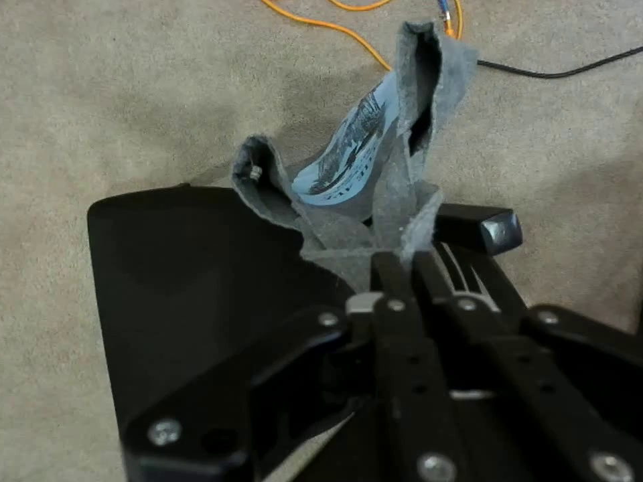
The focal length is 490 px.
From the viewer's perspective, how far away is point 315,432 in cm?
12.0

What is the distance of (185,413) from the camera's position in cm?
8.9

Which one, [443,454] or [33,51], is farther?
[33,51]

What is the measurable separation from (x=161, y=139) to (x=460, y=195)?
74.1 cm

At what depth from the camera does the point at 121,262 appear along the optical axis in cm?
75.1

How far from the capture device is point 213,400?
0.301ft

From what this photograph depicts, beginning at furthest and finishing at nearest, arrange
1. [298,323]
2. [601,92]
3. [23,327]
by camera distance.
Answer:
[23,327]
[601,92]
[298,323]

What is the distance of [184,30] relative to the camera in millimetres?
1146

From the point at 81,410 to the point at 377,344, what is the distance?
148.5 centimetres

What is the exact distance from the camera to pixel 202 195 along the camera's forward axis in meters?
0.765

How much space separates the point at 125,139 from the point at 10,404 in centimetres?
81.7

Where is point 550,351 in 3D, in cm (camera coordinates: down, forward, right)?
(2.5, 10.9, 5.1)

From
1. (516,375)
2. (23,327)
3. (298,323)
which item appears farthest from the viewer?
(23,327)

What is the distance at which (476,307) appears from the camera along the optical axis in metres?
0.127

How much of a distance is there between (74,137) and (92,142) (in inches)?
1.89

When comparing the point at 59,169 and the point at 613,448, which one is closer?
the point at 613,448

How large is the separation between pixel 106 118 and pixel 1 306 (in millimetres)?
587

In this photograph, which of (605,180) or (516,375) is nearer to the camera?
(516,375)

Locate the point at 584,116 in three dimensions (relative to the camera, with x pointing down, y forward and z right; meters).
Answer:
(-0.288, 1.141, 0.608)

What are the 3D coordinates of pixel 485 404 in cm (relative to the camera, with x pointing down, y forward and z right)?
(3.1, 9.5, 3.2)

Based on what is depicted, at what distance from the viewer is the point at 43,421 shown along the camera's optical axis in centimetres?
136.2

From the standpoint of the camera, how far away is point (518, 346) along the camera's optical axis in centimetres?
10.2

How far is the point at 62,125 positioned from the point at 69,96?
0.072m
